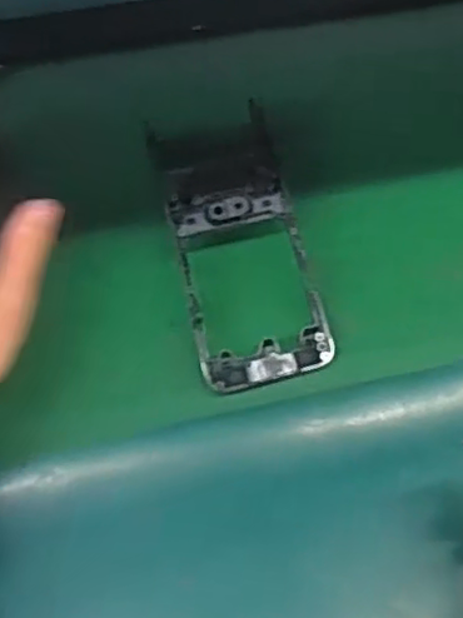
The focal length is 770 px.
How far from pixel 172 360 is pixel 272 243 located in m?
0.095

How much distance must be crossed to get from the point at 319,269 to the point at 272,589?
17.3 cm

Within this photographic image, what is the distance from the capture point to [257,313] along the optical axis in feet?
1.467

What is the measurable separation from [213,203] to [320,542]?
193 millimetres

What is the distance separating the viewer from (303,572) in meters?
0.401

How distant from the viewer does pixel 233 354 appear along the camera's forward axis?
43.2cm

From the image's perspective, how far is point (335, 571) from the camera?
0.399 meters

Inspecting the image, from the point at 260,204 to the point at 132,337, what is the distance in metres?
0.106

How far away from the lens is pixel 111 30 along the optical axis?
591 mm

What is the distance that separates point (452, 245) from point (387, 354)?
90 millimetres

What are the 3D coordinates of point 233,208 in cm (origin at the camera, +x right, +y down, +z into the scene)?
(0.2, -6.0, 45.0)

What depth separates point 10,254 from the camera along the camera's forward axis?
1.315 ft

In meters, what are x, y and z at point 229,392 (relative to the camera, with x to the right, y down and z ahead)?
(0.000, 0.044, 0.429)

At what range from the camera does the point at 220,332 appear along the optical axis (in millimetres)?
440

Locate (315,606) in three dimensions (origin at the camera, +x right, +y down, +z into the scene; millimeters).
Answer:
(43, 144, 396)

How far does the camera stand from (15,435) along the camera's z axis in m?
0.414

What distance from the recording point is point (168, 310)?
44.8 centimetres
